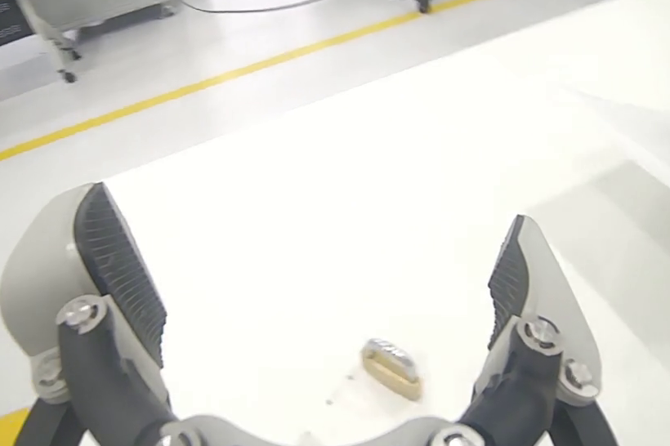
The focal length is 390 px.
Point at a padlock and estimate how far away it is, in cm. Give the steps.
Pixel: (394, 366)
Endpoints: (364, 346), (422, 390)
Apparent size = √((422 − 364)² + (390 − 346)²) = 73 px
Actual size ≈ 5.1 cm
Depth = focal length × actual size ÷ apparent size = 390 × 5.1 ÷ 73 = 27.2 cm
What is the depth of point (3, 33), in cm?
233.3
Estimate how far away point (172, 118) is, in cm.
197.3
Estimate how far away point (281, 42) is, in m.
2.325
